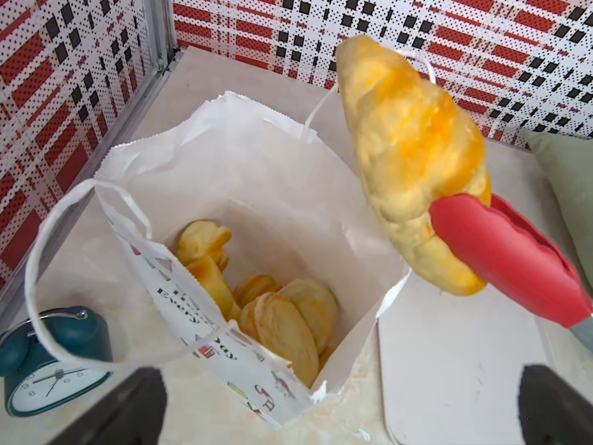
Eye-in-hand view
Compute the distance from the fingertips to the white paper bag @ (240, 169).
approx 30.5 cm
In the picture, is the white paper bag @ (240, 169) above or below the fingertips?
In the picture, the white paper bag @ (240, 169) is above the fingertips.
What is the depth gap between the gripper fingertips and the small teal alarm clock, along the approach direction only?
It's 16.2 cm.
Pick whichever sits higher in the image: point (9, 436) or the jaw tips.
The jaw tips are higher in the image.
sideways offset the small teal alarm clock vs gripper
Roughly 27.5 cm left for the small teal alarm clock.
